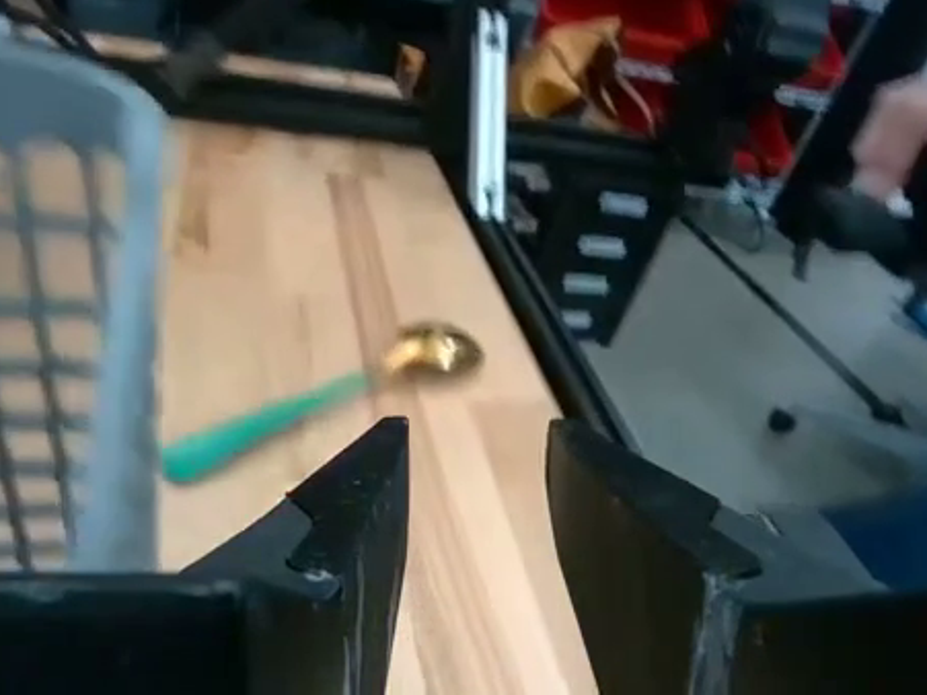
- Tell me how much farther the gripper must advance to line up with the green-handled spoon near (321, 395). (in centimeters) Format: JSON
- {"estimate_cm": 16.1}
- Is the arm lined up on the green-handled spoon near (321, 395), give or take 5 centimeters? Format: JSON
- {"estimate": false}
